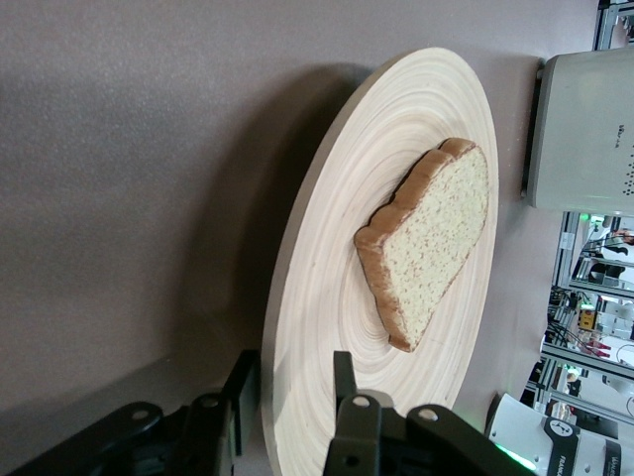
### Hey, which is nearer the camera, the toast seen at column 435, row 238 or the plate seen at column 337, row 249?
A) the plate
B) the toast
A

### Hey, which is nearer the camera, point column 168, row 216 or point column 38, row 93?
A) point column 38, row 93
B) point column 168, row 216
A

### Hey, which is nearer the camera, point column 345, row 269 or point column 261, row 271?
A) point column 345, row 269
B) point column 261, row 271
B

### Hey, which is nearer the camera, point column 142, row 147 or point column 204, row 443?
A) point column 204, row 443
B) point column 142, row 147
A

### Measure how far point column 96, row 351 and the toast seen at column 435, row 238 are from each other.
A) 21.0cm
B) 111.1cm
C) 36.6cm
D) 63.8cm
A

